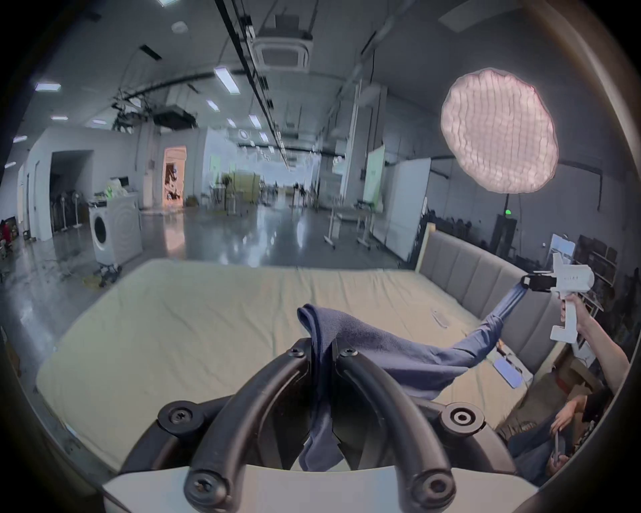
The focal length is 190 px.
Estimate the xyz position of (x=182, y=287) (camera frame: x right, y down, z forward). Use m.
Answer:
(-0.681, 0.149, 0.766)

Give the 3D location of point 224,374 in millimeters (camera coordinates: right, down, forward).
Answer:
(-272, 330, 424)

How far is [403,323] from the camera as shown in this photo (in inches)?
30.45

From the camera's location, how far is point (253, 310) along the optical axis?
2.390 ft

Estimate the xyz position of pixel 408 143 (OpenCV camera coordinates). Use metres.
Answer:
(3.603, -4.662, 6.380)

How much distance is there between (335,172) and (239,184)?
3697mm

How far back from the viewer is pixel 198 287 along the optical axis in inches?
31.46

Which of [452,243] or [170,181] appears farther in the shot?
[170,181]

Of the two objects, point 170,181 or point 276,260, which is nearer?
point 276,260

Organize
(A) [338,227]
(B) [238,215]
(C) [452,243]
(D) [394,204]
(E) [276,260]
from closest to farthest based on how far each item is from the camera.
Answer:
(C) [452,243]
(E) [276,260]
(D) [394,204]
(A) [338,227]
(B) [238,215]

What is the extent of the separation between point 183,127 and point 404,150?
8.675m

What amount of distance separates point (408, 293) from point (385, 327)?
40.7 cm

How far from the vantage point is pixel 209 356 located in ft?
1.537

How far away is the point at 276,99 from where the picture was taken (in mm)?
5650

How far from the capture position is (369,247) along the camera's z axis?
12.141 ft

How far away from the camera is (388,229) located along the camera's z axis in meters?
3.810

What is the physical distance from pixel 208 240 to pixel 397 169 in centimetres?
389.2

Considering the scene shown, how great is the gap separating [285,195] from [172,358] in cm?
706.6

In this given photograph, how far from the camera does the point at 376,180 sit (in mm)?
3932

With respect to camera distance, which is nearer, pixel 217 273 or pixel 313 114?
pixel 217 273

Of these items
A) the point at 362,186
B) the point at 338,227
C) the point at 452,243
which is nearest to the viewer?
the point at 452,243

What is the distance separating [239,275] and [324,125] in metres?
7.788

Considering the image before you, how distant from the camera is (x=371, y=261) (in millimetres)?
2993
